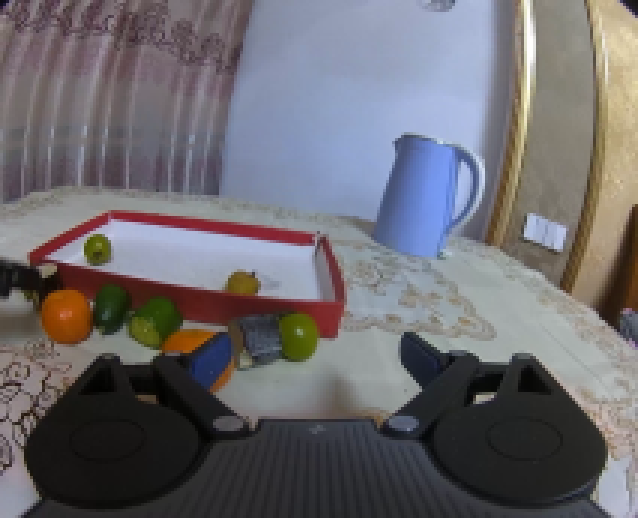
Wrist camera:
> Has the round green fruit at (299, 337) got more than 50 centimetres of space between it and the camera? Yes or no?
no
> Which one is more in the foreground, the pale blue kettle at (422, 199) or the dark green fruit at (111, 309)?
the dark green fruit
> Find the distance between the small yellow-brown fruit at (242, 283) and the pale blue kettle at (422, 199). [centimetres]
approximately 39.7 centimetres
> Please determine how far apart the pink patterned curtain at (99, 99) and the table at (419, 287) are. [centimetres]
approximately 113.9 centimetres
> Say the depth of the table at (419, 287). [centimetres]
approximately 39.5 centimetres
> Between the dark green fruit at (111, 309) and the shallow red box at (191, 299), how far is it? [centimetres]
approximately 6.6 centimetres
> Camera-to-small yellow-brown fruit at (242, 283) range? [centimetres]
approximately 26.8 centimetres
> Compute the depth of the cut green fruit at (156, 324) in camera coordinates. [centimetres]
approximately 18.2 centimetres
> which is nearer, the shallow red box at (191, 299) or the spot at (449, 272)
the shallow red box at (191, 299)
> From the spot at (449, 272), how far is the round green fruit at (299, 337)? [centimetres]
approximately 37.7 centimetres
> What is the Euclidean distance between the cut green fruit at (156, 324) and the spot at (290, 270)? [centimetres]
approximately 20.2 centimetres
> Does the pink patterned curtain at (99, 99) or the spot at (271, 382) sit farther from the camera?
the pink patterned curtain at (99, 99)
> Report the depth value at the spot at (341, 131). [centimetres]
approximately 114.2 centimetres
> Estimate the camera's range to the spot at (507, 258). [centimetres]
approximately 70.7 centimetres
